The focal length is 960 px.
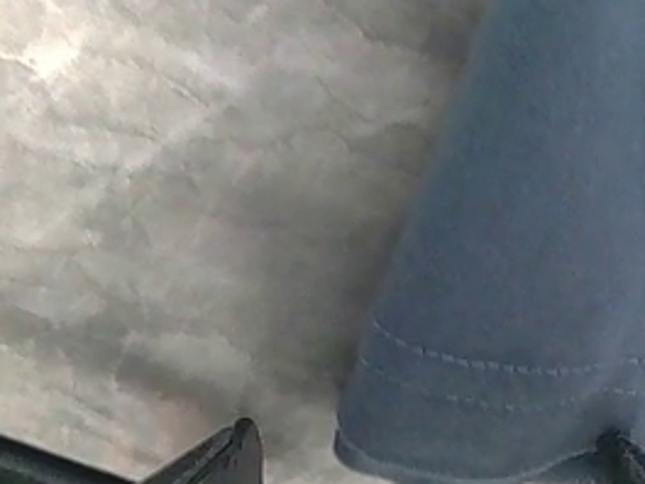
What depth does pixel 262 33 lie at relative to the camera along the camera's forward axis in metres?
0.113

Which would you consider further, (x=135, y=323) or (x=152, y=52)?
(x=135, y=323)

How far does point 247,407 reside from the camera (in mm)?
150

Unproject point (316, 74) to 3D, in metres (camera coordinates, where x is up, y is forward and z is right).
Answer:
(0.019, 0.116, 0.000)

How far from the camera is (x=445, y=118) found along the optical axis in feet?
0.386

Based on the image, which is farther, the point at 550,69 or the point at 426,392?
the point at 426,392

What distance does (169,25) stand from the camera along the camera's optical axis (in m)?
0.114

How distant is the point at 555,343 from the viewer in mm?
124

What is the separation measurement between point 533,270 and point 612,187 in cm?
1.4

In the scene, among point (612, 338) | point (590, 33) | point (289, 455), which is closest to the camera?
point (590, 33)

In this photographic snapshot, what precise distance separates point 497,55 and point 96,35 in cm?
4.5

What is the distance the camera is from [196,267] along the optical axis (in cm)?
13.4

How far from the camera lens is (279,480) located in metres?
0.160

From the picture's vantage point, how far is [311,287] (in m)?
0.135

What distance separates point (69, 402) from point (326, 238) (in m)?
0.051

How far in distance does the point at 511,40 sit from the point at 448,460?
6.1 cm

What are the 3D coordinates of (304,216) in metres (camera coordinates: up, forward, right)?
(0.003, 0.128, -0.002)

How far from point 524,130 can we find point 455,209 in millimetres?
13

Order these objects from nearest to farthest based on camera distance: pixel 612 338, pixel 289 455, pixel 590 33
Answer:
1. pixel 590 33
2. pixel 612 338
3. pixel 289 455

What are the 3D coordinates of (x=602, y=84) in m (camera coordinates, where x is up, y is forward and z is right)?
(0.018, 0.106, 0.031)

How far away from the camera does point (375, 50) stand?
11.4 centimetres

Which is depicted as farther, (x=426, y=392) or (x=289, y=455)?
(x=289, y=455)
